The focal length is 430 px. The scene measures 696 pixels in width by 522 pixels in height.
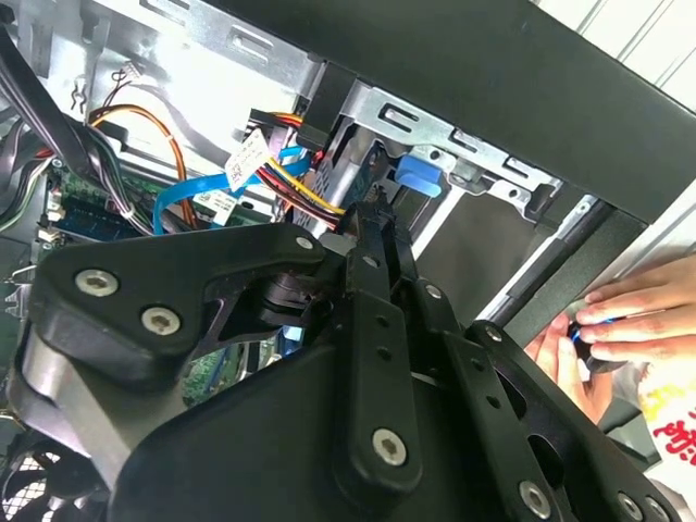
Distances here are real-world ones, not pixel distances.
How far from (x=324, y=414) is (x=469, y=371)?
0.108ft

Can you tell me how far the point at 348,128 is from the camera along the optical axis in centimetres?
19.4

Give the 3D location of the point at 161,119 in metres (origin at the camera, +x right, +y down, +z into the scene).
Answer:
(-0.124, -0.094, 0.288)

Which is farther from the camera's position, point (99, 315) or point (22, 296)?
point (22, 296)

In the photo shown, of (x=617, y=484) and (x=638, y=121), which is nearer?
(x=617, y=484)

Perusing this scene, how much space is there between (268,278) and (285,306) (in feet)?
0.04

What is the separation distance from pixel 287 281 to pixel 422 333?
0.04 metres

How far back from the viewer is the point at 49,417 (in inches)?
2.97

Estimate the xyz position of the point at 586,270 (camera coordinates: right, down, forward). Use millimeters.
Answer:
(95, 4, 168)

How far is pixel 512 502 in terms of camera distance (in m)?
0.06

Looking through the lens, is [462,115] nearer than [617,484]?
No

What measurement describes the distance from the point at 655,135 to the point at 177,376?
15.5cm

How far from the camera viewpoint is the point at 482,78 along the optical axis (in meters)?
0.12

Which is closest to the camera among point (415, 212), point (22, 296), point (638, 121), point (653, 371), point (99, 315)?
point (99, 315)

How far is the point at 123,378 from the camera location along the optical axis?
0.07 metres

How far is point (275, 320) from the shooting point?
116 millimetres

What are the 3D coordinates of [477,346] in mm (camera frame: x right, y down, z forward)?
(30, 20, 99)

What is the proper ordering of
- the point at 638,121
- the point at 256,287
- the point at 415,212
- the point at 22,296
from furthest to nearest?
the point at 22,296
the point at 415,212
the point at 638,121
the point at 256,287

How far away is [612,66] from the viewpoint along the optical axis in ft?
0.40

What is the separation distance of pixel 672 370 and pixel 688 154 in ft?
1.96

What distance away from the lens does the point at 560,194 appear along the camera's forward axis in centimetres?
15.3

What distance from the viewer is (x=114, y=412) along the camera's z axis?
6.4 centimetres

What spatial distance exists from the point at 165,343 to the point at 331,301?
0.179ft
